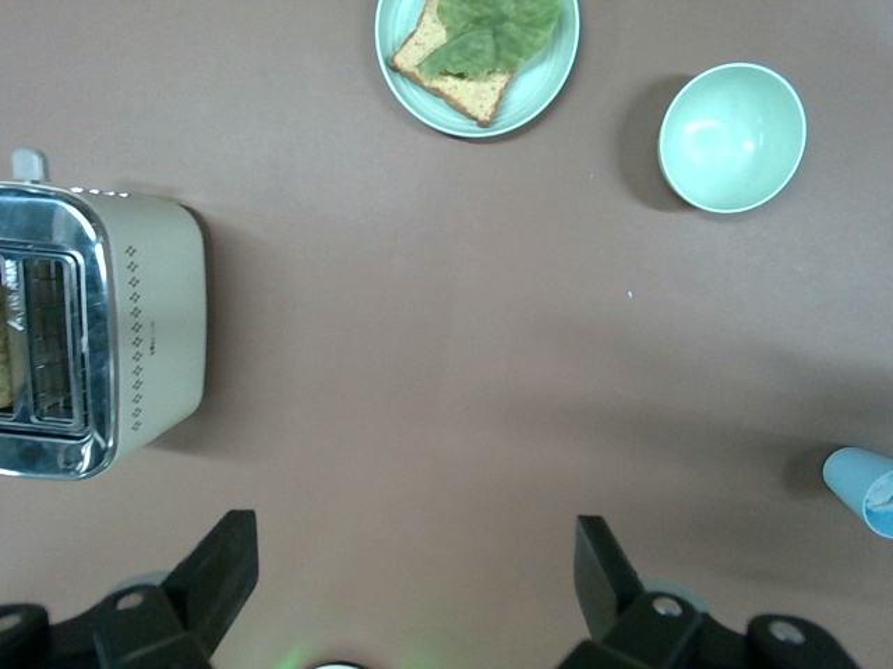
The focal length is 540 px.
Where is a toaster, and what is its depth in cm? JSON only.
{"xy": [103, 298], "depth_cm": 43.4}
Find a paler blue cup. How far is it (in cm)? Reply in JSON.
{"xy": [857, 474], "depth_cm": 55.8}
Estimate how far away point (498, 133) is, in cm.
54.6
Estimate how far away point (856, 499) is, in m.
0.55
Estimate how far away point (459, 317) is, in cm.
60.4
